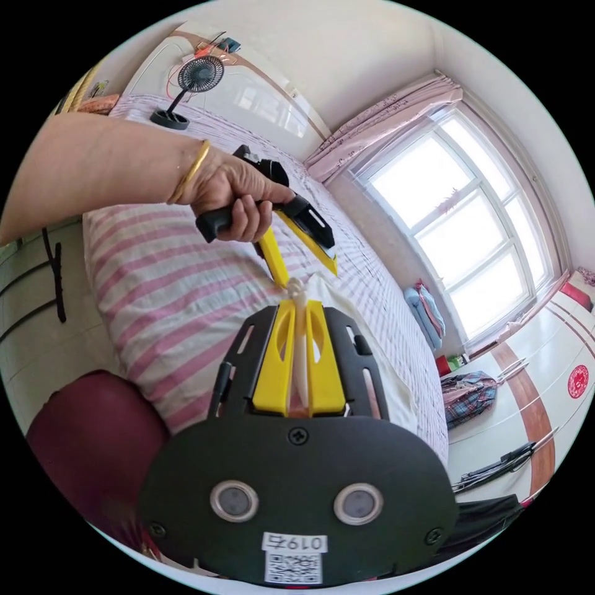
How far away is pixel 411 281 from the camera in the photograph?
7.128ft

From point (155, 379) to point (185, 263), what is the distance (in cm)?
17.9

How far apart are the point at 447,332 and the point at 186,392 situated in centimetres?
309.6

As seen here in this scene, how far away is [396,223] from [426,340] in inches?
62.15

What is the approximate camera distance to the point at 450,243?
6.583ft

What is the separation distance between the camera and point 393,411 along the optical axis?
414 millimetres

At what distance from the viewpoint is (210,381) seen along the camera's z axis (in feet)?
0.62

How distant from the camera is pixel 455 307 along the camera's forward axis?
2.11 metres

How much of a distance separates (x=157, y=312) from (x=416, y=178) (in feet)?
10.76

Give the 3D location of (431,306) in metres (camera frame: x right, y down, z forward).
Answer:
(1.507, 0.059, 1.666)

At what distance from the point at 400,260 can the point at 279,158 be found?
197.9cm

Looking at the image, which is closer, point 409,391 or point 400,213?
point 409,391

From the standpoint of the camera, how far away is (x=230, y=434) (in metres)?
0.04

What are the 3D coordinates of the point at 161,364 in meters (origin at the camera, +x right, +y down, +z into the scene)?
(-0.172, 0.079, 0.166)

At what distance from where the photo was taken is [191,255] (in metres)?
0.26

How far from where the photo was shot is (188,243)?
0.859 ft

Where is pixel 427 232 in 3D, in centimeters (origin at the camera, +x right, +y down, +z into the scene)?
(199.5, -107.7, 215.1)

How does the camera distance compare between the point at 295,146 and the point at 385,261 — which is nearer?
the point at 295,146

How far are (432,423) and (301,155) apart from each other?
3006 mm

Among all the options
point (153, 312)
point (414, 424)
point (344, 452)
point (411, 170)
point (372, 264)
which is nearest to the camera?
point (344, 452)

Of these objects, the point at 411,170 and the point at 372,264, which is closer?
the point at 372,264

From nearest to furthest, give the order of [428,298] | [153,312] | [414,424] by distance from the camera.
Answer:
[153,312] < [414,424] < [428,298]

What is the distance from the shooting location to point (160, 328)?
0.588 feet
